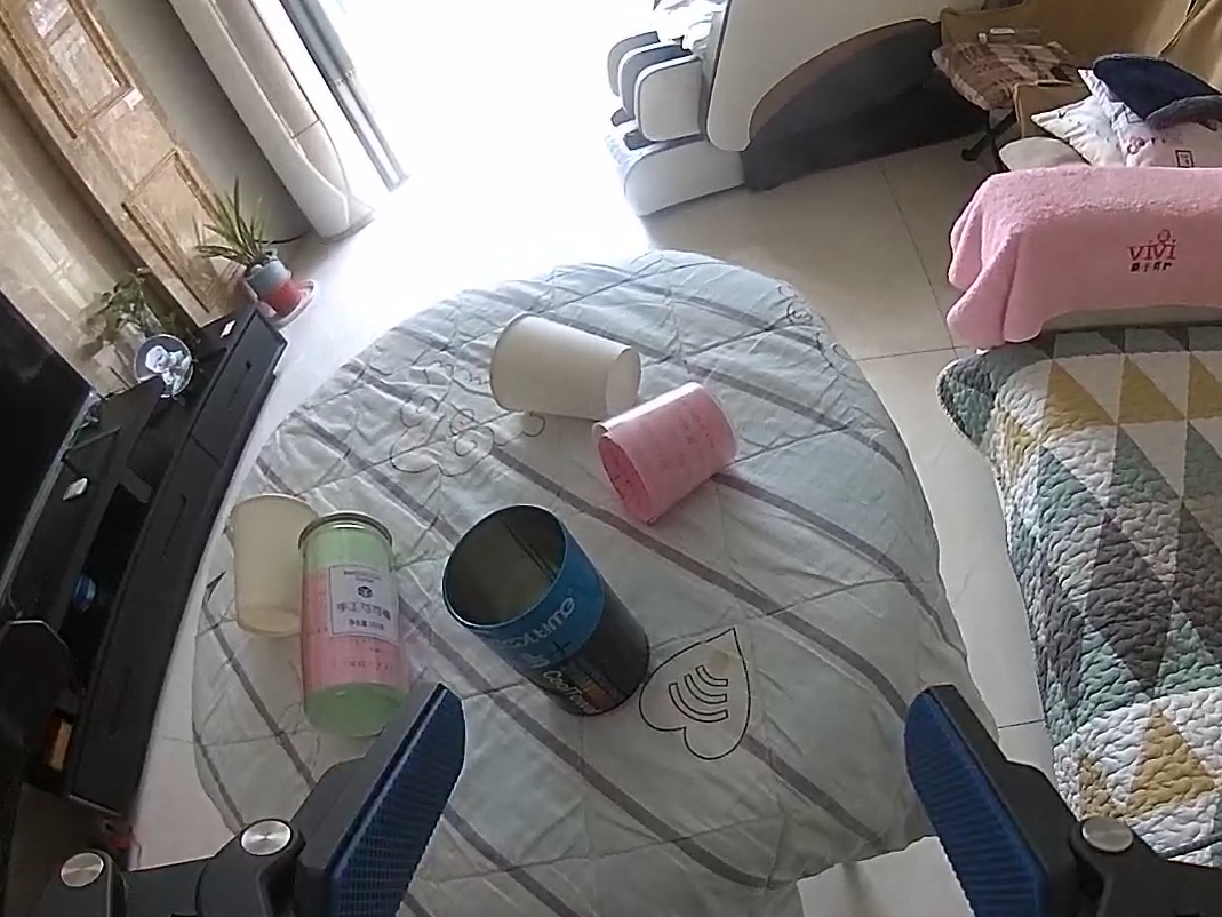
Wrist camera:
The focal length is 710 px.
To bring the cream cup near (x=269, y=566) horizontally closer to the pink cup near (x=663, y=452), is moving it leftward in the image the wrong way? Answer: Yes.
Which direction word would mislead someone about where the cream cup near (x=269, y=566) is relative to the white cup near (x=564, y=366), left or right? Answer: Right.
